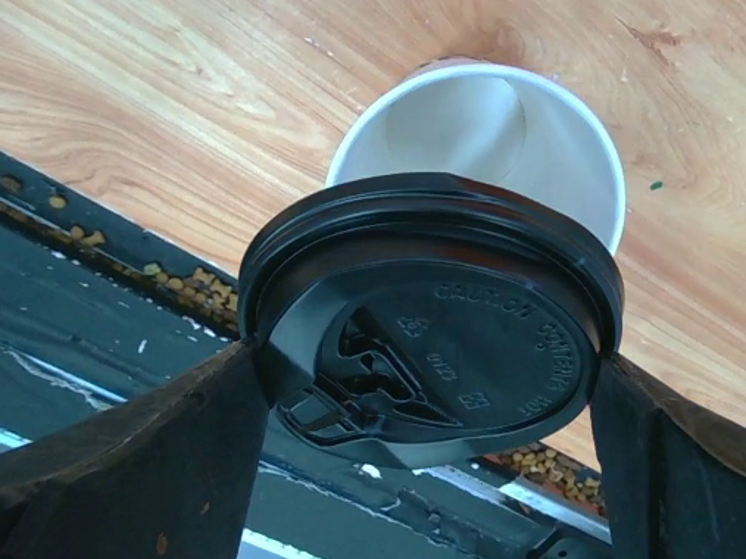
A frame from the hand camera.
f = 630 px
Query: Which of the black lid and the white cup is at the front, depth-wise?
(A) the black lid
(B) the white cup
Result: A
Query: Do you know how wide the black lid is?
(A) 3.8 centimetres
(B) 8.2 centimetres
(C) 17.5 centimetres
Result: B
